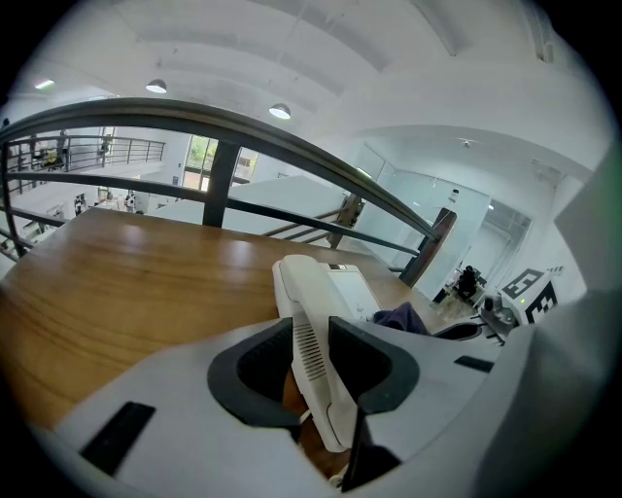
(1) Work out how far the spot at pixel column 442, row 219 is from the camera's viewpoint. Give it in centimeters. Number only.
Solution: 117.3
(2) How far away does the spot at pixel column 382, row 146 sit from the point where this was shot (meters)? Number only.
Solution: 3.693
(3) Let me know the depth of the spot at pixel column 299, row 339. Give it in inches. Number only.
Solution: 5.1
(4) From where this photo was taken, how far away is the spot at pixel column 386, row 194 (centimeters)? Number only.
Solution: 57.9
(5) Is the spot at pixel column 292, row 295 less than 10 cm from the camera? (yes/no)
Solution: No.
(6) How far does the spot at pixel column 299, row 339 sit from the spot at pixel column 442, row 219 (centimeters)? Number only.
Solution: 172.4
